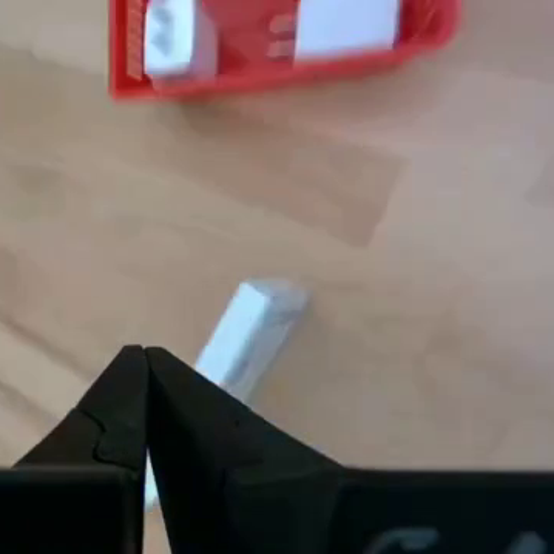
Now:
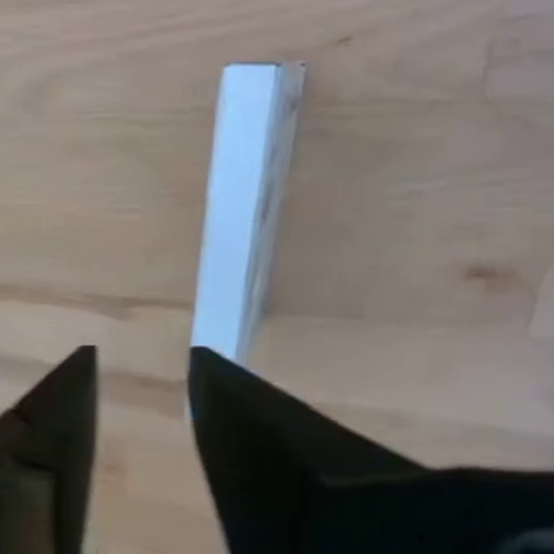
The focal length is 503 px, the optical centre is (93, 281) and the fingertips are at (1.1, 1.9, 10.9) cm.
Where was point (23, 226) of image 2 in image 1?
[78, 304]
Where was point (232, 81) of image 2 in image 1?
[241, 293]
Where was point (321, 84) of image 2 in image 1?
[318, 308]
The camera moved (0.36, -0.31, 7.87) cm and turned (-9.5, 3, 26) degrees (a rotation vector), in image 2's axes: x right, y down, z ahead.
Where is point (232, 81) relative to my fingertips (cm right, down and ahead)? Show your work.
In image 1: (241, 293)
Lens distortion: small
Corrected for the turn = (241, 293) rotated by (9.5, -3, -26) degrees = (188, 151)
Shift in y = 151 - 81 = 70 px
Pixels from centre = 151 - 281 = -130 px
Depth = (focal length * move down - pixels from centre * move ahead) / shift = (503 * (-0.31) - (-130) * 7.87) / 70 = (-155.93 - (-1023.1)) / 70 = 867.17 / 70 = 12.4 cm
Right of the camera = (x - centre x) * depth / focal length = (232 - 93) * 12.4 / 503 = 3.4 cm
Down from the camera = (y - centre y) * depth / focal length = (81 - 281) * 12.4 / 503 = -4.9 cm
From the fingertips = (right, down, depth) - fingertips = (3.4, -4.9, 12.4) - (1.1, 1.9, 10.9) = (2.3, -6.8, 1.5) cm
Between the fingers? no
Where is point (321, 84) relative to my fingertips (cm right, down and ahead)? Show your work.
In image 1: (318, 308)
Lens distortion: small
Corrected for the turn = (318, 308) rotated by (9.5, -3, -26) degrees = (263, 132)
Shift in x = 263 - 321 = -58 px
Pixels from centre = 263 - 93 = 170 px
Depth = (focal length * move right - pixels from centre * move ahead) / shift = (503 * 0.36 - 170 * 7.87) / (-58) = (181.08 - 1337.9) / (-58) = -1156.82 / (-58) = 19.9 cm
Right of the camera = (x - centre x) * depth / focal length = (321 - 93) * 19.9 / 503 = 9.0 cm
Down from the camera = (y - centre y) * depth / focal length = (84 - 281) * 19.9 / 503 = -7.8 cm
From the fingertips = (right, down, depth) - fingertips = (9.0, -7.8, 19.9) - (1.1, 1.9, 10.9) = (7.9, -9.7, 9.0) cm
Between the fingers? no
